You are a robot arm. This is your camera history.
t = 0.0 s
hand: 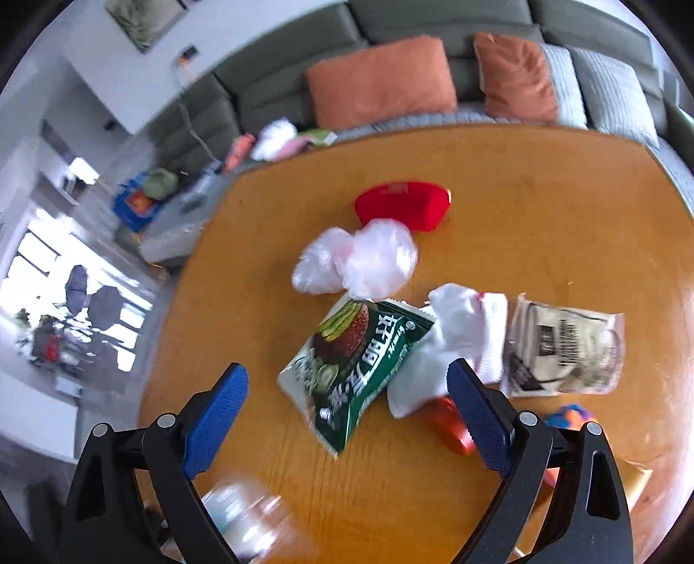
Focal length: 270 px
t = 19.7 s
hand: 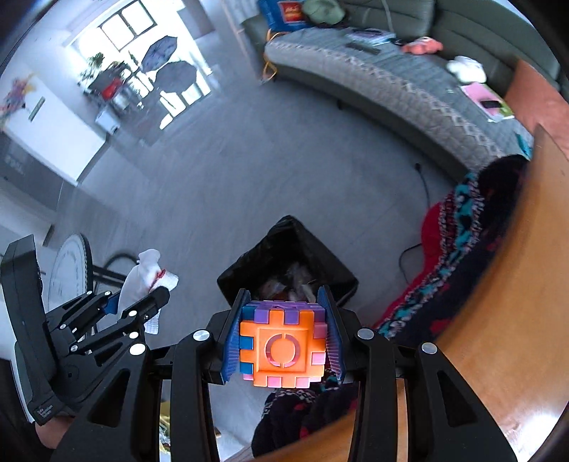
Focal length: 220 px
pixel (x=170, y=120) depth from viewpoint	1641 mm
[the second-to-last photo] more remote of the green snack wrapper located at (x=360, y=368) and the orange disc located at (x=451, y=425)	The green snack wrapper
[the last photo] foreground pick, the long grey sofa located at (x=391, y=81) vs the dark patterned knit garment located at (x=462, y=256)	The dark patterned knit garment
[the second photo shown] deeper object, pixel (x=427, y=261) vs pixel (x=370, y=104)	Pixel (x=370, y=104)
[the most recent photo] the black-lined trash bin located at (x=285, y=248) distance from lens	773 mm
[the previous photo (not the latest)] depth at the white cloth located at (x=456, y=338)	169 mm
